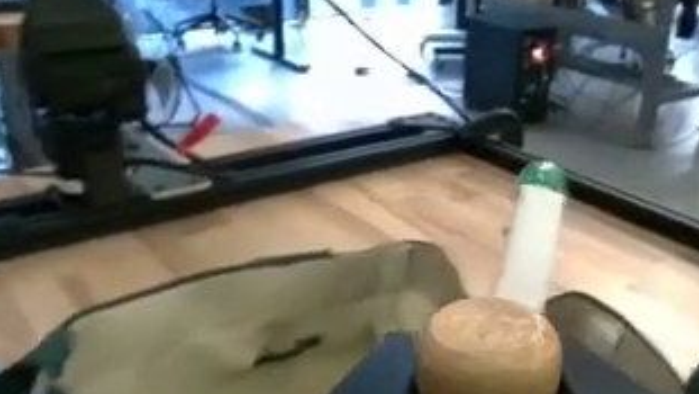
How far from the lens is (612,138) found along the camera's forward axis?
3.52 m

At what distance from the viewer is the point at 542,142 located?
11.295ft

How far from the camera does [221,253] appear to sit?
565 millimetres

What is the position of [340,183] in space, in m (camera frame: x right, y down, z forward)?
(-0.007, -0.012, 0.693)

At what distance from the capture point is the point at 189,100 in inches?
144.97

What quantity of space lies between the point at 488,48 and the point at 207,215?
3206 millimetres

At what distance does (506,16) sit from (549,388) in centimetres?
373.1

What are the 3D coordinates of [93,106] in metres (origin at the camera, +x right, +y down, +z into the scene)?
(-0.185, -0.065, 0.559)

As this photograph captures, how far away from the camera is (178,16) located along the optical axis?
14.960ft

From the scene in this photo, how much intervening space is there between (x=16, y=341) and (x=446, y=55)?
424.2cm

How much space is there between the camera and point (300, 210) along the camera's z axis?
0.64 m

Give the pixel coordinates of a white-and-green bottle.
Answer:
(533, 235)

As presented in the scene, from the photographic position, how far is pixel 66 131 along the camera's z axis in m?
0.57

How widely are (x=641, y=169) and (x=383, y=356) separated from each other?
10.833 feet

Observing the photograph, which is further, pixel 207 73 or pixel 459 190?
pixel 207 73

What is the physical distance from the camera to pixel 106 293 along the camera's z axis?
1.671 ft

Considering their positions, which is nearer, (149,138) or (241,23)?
(149,138)

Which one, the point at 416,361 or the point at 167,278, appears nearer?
the point at 416,361
